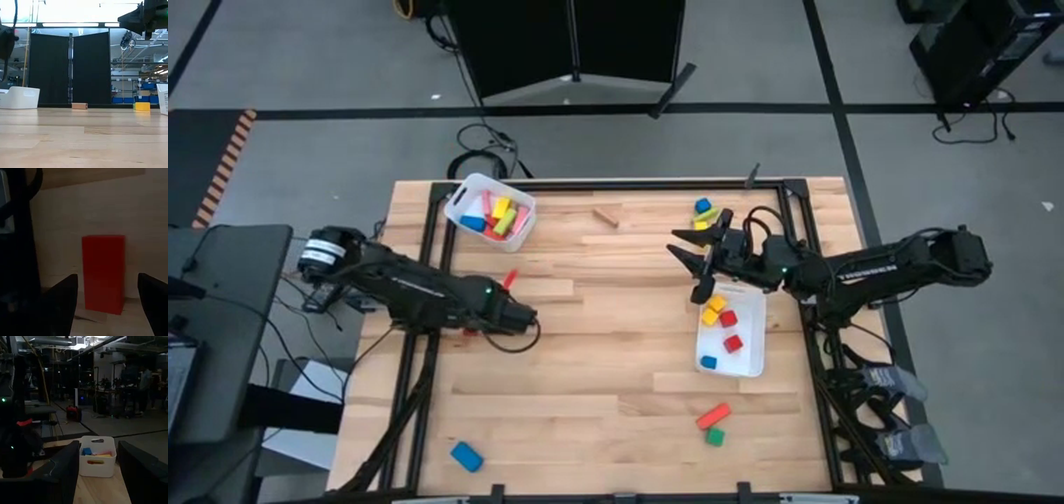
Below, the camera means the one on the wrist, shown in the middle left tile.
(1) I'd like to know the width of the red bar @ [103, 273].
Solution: About 0.032 m.
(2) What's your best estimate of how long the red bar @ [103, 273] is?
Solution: Maybe 0.062 m.
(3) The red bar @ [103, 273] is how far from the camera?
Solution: It's about 0.115 m away.
